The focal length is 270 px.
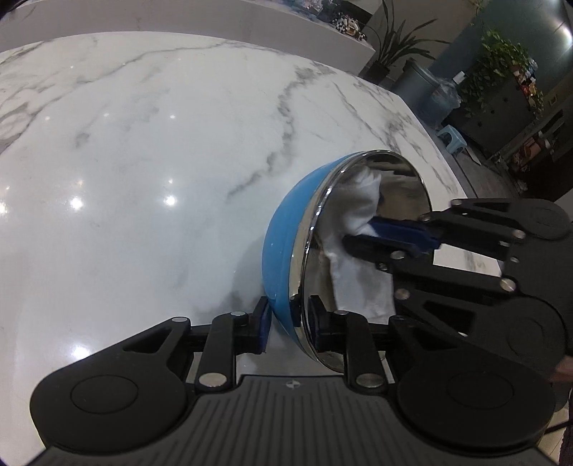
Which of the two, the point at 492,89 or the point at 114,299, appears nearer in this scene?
the point at 114,299

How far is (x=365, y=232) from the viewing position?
0.547 feet

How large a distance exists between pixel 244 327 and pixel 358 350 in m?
0.049

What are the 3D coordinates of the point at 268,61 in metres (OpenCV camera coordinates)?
(-0.036, -0.280, 0.356)

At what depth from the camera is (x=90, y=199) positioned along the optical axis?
0.152 m

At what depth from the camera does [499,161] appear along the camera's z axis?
279.7cm

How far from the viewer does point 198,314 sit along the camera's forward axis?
15.6 centimetres

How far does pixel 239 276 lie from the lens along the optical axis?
7.11 inches

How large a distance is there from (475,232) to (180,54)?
0.384 metres

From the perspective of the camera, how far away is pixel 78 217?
143mm

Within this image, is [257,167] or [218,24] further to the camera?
[218,24]

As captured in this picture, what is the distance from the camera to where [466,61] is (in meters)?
1.498

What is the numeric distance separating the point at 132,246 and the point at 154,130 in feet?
0.375

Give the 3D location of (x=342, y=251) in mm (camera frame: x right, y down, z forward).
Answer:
(31, 8, 161)

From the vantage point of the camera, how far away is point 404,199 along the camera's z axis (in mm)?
167

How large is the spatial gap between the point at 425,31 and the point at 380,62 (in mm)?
476

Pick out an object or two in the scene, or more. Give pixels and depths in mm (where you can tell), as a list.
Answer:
- white marble table [143, 143]: 193 mm
- white cloth [358, 276]: 163 mm
- bowl [287, 229]

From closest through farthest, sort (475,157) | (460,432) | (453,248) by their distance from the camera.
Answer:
(460,432)
(453,248)
(475,157)
